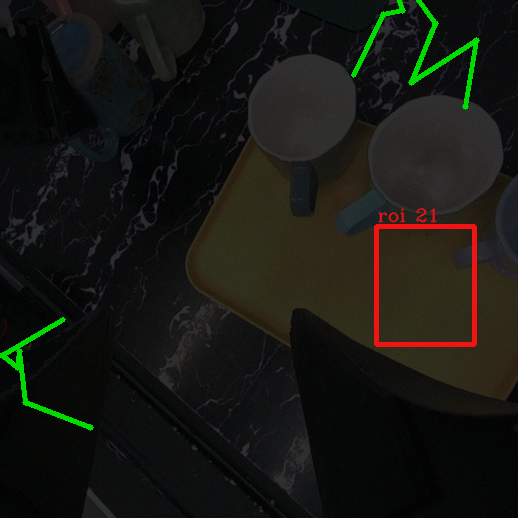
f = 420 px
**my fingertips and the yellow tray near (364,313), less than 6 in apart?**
no

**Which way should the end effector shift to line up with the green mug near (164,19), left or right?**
left

